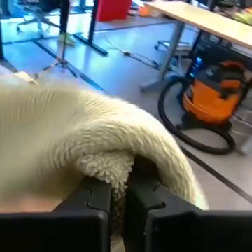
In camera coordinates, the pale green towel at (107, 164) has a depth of 0.08m.
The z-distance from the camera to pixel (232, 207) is 1.77m.
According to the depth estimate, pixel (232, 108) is 2.39m from the camera.
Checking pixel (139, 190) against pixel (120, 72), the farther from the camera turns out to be pixel (120, 72).
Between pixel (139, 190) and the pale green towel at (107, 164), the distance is 0.02m.
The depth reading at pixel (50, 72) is 2.55m.
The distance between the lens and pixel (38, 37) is 3.17m.
